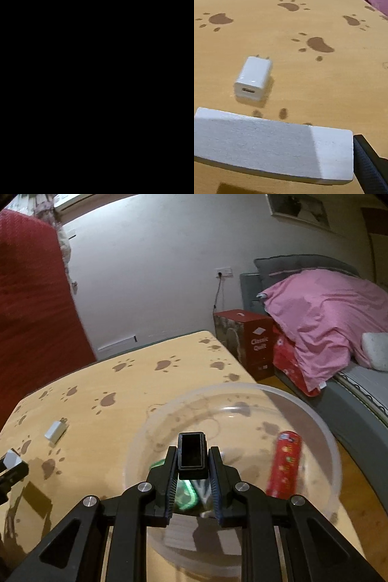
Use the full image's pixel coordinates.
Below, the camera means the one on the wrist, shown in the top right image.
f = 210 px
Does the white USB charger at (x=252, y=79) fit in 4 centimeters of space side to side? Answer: yes
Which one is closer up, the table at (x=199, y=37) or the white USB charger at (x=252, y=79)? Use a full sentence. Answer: Measured from the camera, the closer of the table at (x=199, y=37) and the white USB charger at (x=252, y=79) is the white USB charger.
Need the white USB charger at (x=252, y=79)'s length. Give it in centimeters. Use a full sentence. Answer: The estimate for the length of the white USB charger at (x=252, y=79) is 4.9 centimeters.
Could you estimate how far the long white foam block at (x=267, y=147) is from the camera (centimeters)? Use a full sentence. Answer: From the lens, the long white foam block at (x=267, y=147) is about 10.1 centimeters away.
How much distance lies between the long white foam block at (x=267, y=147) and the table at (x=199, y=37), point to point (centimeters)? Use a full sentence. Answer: A straight line from the long white foam block at (x=267, y=147) to the table at (x=199, y=37) would be 22.9 centimeters long.
